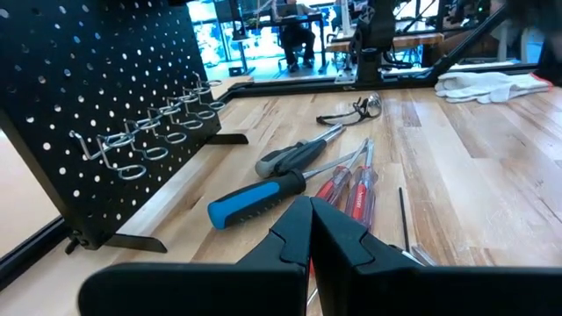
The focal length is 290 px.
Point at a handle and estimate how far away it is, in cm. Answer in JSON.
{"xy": [241, 205], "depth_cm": 32.7}
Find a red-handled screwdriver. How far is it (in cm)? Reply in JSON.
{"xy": [360, 206], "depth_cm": 32.3}
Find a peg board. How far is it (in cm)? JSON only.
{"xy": [100, 56], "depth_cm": 29.8}
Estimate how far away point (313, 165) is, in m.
0.44
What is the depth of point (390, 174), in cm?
38.8
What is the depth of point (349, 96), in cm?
67.1
